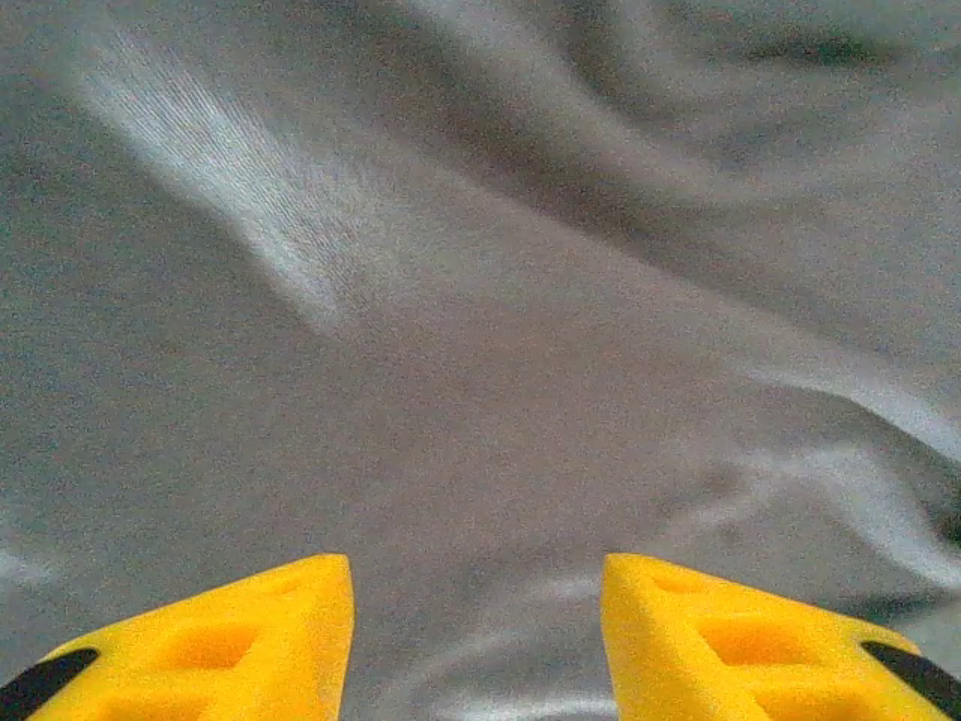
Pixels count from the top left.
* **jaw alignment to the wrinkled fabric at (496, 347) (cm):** 0.6 to the right / 1.0 up
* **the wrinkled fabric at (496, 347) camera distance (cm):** 14.9
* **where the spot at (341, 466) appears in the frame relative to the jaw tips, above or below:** above
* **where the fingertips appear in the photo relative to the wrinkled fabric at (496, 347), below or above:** below
